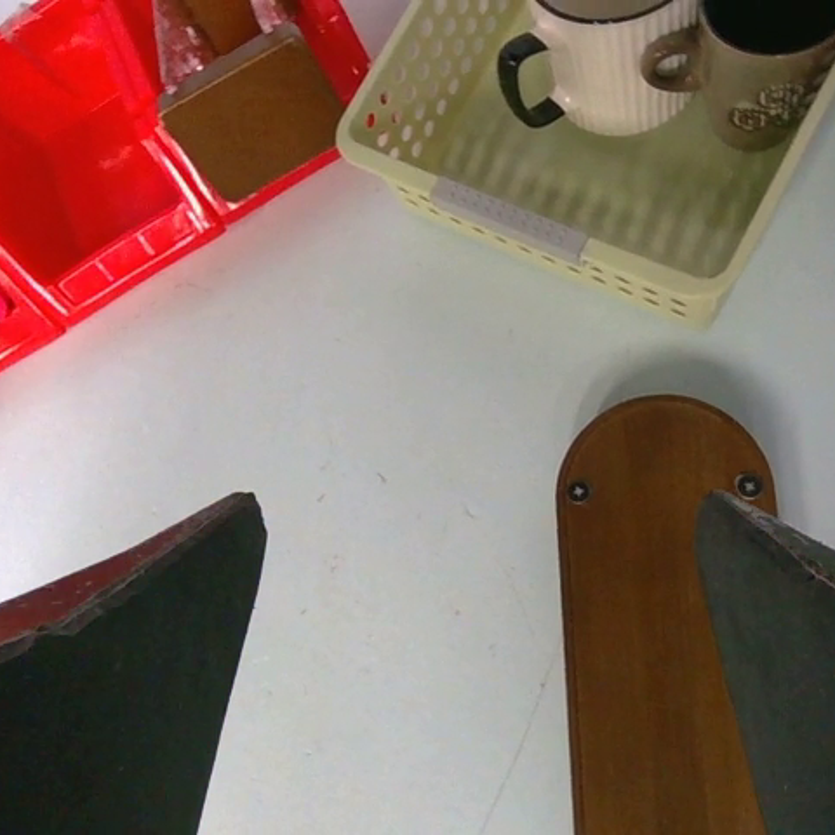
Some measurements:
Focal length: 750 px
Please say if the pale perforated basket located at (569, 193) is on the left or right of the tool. right
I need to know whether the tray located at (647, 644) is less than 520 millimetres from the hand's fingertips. yes
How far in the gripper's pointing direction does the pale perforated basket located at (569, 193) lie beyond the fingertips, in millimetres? 287
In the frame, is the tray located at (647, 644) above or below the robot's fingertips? below
